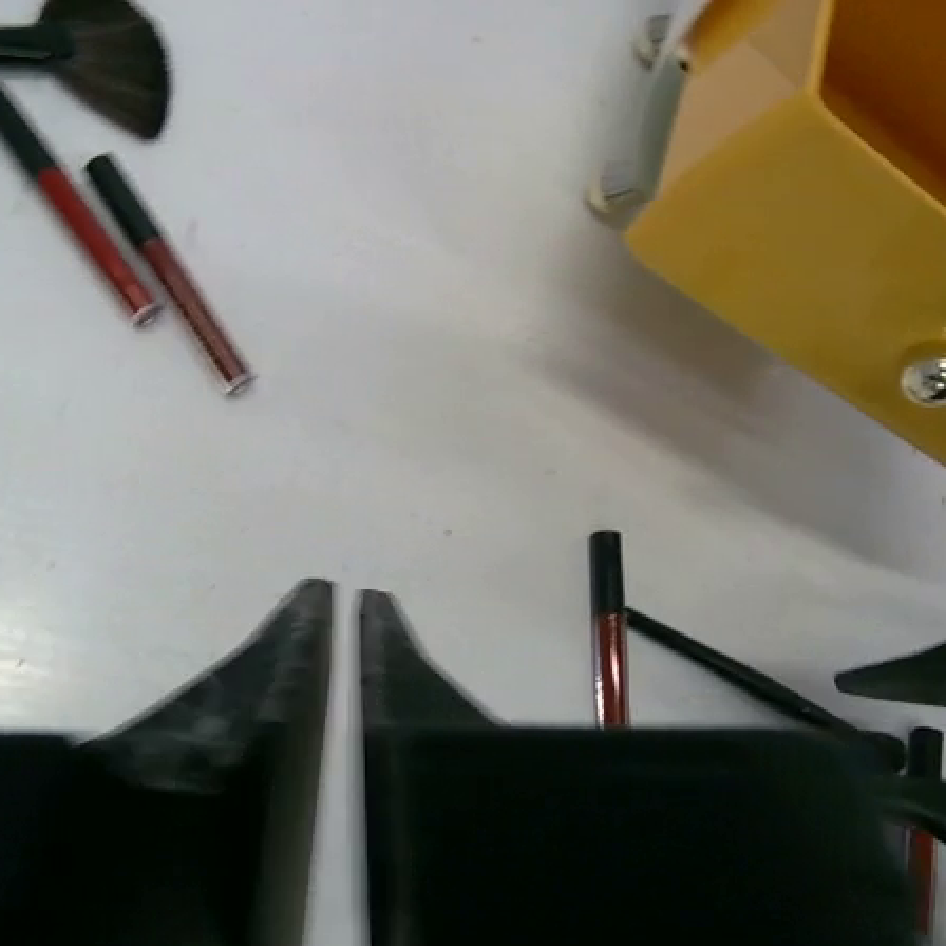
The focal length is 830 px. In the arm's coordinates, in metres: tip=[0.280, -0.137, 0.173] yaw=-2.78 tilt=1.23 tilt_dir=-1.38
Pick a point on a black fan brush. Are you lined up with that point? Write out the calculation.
Black fan brush: pixel (102, 58)
Spot straight below the gripper: (159, 685)
Error right in the image ≈ -0.047 m
Error up in the image ≈ 0.246 m
Image right, in the arm's axes = (cos(yaw), sin(yaw)) = (cos(-2.78), sin(-2.78)) = (-0.935, -0.354)
Image up, in the arm's axes = (-sin(yaw), cos(yaw)) = (0.354, -0.935)
Move = error right * image right + error up * image up = -0.047 * (-0.935, -0.354) + 0.246 * (0.354, -0.935) = (0.131, -0.213) m
Target = tip + move = (0.280, -0.137) + (0.131, -0.213) = (0.411, -0.350) m
Distance to move = sqrt(0.131^2 + (-0.213)^2) = 0.250 m
Lined up (within 0.02 m)? 0.250 >= 0.02, so no
